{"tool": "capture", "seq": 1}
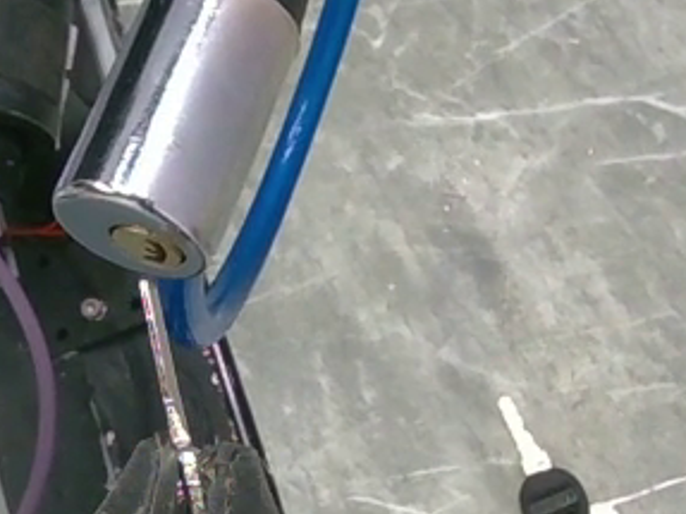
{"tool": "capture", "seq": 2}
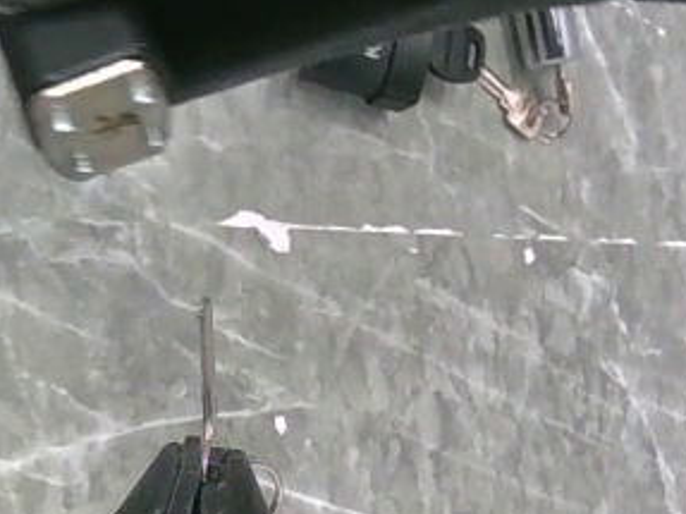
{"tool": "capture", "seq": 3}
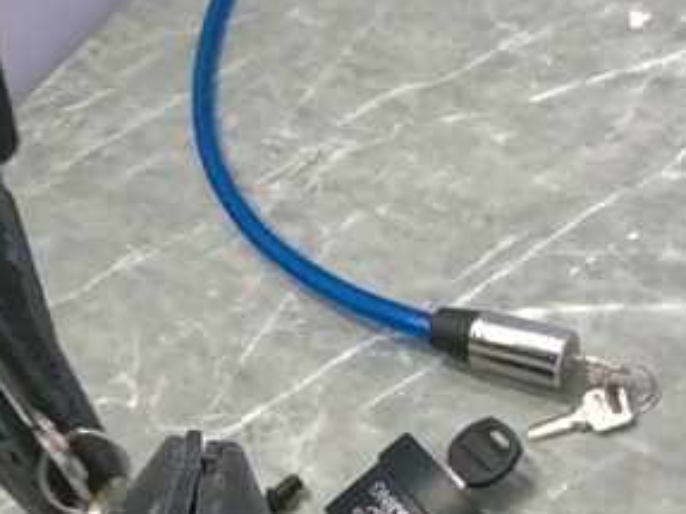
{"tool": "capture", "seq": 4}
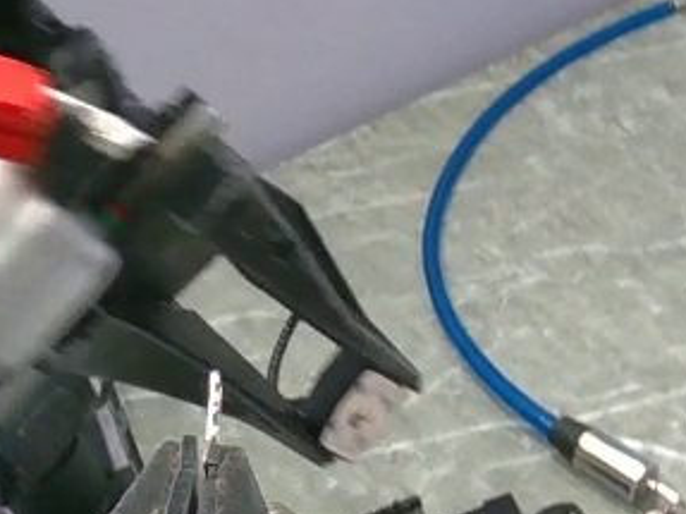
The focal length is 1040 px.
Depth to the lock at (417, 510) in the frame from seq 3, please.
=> Approx. 400 mm.
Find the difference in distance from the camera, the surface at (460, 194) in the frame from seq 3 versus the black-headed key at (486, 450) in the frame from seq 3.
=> Approx. 107 mm.
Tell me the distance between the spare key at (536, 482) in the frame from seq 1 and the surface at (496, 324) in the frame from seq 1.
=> Approx. 72 mm.
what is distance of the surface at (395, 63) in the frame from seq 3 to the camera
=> Approx. 592 mm.
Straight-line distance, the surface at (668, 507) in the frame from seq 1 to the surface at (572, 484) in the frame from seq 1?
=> Approx. 39 mm.
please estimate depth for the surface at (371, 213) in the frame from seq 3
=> Approx. 531 mm.
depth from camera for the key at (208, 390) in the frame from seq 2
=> Approx. 427 mm.
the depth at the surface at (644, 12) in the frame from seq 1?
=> Approx. 503 mm.
